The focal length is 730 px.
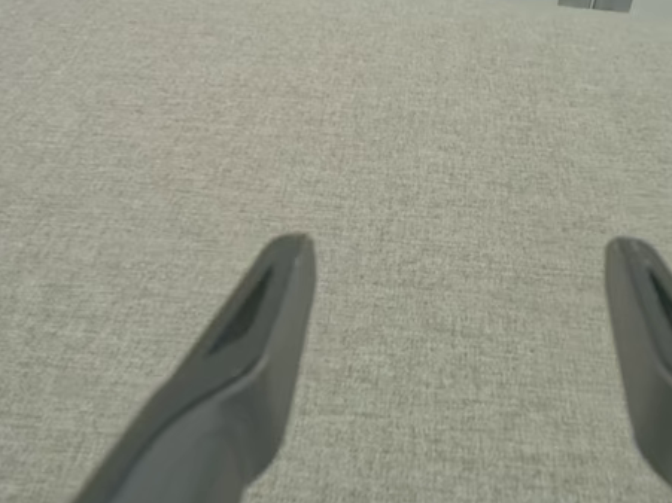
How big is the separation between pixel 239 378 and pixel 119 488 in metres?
0.016

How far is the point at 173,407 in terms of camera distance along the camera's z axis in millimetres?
78

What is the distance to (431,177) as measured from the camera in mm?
255

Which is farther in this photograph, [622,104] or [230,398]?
[622,104]

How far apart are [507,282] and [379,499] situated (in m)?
0.079

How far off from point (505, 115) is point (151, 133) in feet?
0.448

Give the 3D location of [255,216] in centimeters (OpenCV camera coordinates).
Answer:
(-2.5, -1.2, 24.1)

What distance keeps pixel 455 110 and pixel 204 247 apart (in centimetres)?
11.8

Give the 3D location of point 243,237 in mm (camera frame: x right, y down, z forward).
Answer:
(-28, -5, 234)

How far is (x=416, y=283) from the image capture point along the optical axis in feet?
0.713

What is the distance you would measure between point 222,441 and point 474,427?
0.118 metres

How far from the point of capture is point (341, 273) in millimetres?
222

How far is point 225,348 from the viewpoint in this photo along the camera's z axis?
85mm

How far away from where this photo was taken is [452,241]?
230 mm

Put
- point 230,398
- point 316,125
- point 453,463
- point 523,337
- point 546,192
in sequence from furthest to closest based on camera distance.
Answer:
point 316,125 → point 546,192 → point 523,337 → point 453,463 → point 230,398

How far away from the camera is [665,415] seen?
0.076 metres

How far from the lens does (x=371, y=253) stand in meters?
0.227

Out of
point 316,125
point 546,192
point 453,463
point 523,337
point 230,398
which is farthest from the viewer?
point 316,125

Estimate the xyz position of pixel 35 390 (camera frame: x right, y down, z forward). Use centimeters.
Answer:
(-7.5, 3.5, 19.6)

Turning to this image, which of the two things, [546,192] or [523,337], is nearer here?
[523,337]

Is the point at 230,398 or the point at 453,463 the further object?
the point at 453,463

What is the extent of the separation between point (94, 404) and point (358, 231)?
9.1cm

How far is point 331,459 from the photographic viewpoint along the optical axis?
179 millimetres
